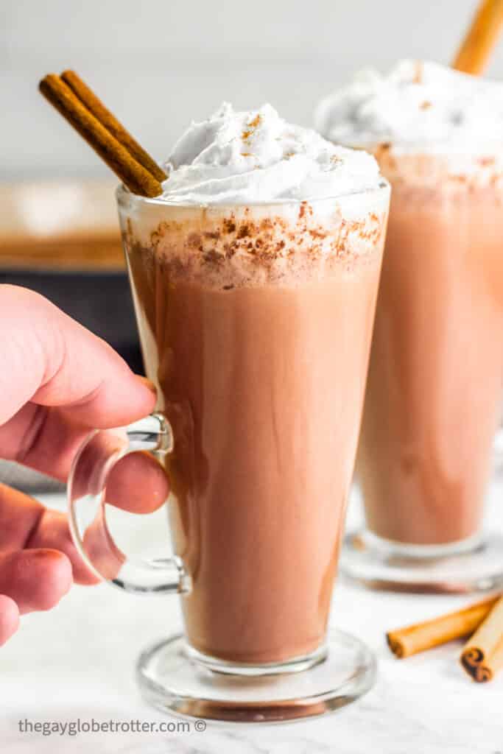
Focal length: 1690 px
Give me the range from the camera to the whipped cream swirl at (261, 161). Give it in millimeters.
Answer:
479mm
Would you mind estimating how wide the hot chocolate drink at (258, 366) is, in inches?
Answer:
2.5in
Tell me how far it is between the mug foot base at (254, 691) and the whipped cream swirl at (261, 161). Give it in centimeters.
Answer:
15.8cm
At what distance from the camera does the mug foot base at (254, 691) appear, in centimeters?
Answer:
50.8cm
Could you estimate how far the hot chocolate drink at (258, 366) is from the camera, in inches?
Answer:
19.1in
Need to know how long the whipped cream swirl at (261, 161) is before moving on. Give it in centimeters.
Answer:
5.9cm
